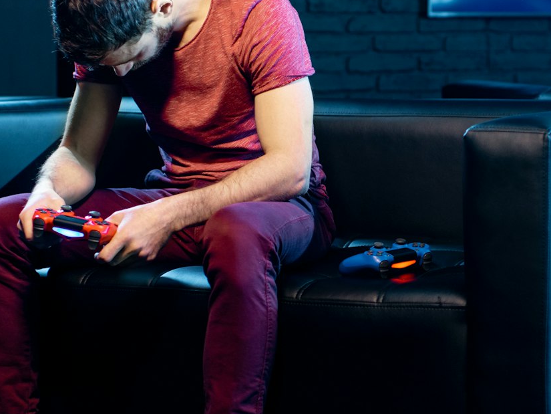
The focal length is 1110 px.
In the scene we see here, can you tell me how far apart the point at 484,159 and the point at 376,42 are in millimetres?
3666

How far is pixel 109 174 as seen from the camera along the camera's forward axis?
2.42 m

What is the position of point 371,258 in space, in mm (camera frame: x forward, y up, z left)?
(1768, -82, -154)

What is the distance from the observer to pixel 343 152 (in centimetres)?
221

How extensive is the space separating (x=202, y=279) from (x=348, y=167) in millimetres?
551

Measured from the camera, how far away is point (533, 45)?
5.25 meters

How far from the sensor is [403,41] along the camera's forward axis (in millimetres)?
5150

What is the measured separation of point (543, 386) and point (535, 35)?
4.00 m

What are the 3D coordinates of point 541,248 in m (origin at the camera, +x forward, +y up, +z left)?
(1.49, -0.06, -0.37)

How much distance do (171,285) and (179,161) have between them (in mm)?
331

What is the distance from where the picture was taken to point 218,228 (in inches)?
65.7

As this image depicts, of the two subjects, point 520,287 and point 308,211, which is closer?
point 520,287

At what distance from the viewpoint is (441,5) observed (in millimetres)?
5141

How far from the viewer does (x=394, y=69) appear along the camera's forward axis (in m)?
5.14

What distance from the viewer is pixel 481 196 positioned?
154cm

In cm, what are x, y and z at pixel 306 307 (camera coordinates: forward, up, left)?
(168, -15, -5)

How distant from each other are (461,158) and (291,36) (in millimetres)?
462

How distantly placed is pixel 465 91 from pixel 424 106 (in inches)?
41.5

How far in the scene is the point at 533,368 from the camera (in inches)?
59.4
